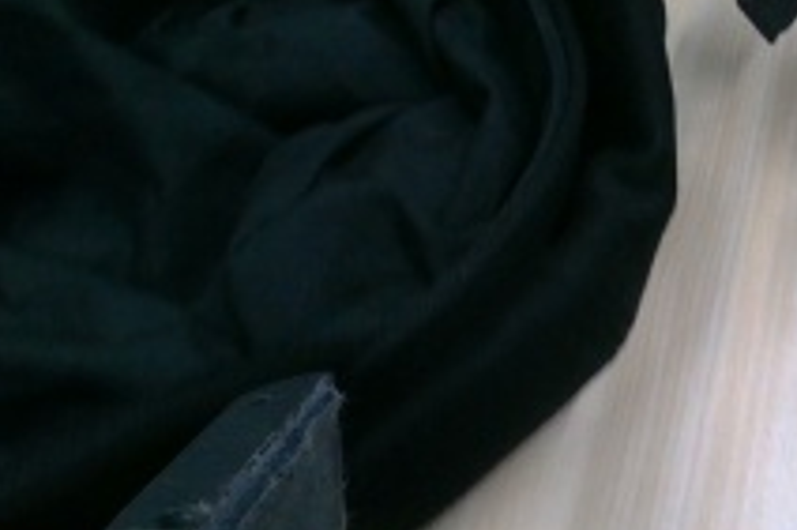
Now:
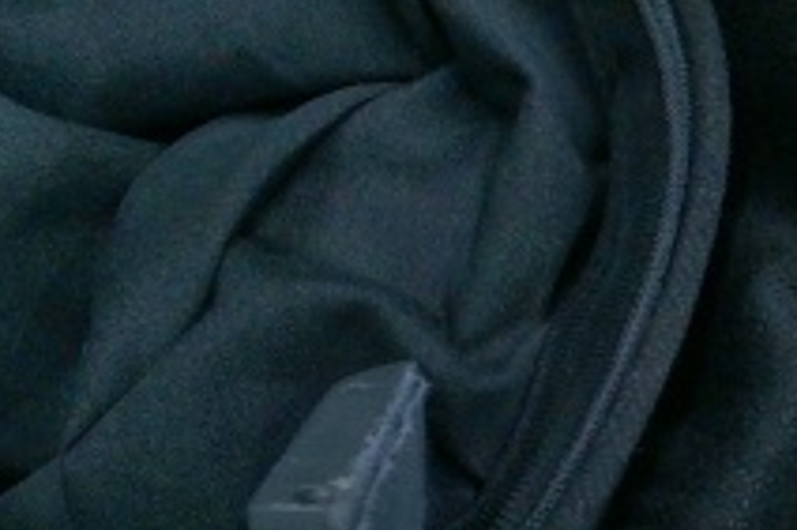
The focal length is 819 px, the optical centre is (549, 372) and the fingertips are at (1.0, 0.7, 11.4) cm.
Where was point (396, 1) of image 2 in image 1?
[425, 59]
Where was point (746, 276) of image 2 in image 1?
[592, 174]
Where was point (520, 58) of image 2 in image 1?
[486, 82]
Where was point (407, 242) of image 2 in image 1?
[421, 178]
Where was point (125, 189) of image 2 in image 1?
[264, 157]
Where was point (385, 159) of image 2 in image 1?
[411, 138]
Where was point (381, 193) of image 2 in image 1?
[408, 154]
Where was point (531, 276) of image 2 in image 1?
[487, 196]
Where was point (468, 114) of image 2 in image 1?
[459, 117]
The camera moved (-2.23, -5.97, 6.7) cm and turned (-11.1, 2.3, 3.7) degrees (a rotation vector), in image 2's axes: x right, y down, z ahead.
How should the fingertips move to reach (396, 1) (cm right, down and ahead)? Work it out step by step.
Match in image 1: (425, 59)
Lens distortion: small
Corrected for the turn = (425, 59) rotated by (11.1, -2.3, -3.7) degrees = (349, -132)
Shift in y = -132 - 1 = -133 px
Pixels from centre = -132 - 372 = -504 px
Depth = (focal length * move down - pixels from centre * move ahead) / shift = (819 * (-5.97) - (-504) * 6.7) / (-133) = (-4889.43 - (-3376.8)) / (-133) = -1512.63 / (-133) = 11.4 cm
Right of the camera = (x - centre x) * depth / focal length = (396 - 549) * 11.4 / 819 = -2.1 cm
Down from the camera = (y - centre y) * depth / focal length = (1 - 372) * 11.4 / 819 = -5.2 cm
From the fingertips = (right, down, depth) - fingertips = (-2.1, -5.2, 11.4) - (1.0, 0.7, 11.4) = (-3.1, -5.9, 0.0) cm
Is that point where the fingertips would close? no
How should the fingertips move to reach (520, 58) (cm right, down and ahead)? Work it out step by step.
Match in image 1: (486, 82)
Lens distortion: small
Corrected for the turn = (486, 82) rotated by (11.1, -2.3, -3.7) degrees = (419, -108)
Shift in y = -108 - 58 = -166 px
Pixels from centre = -108 - 372 = -480 px
Depth = (focal length * move down - pixels from centre * move ahead) / shift = (819 * (-5.97) - (-480) * 6.7) / (-166) = (-4889.43 - (-3216)) / (-166) = -1673.43 / (-166) = 10.1 cm
Right of the camera = (x - centre x) * depth / focal length = (520 - 549) * 10.1 / 819 = -0.4 cm
Down from the camera = (y - centre y) * depth / focal length = (58 - 372) * 10.1 / 819 = -3.9 cm
From the fingertips = (right, down, depth) - fingertips = (-0.4, -3.9, 10.1) - (1.0, 0.7, 11.4) = (-1.4, -4.6, -1.3) cm
Is that point where the fingertips would close? no
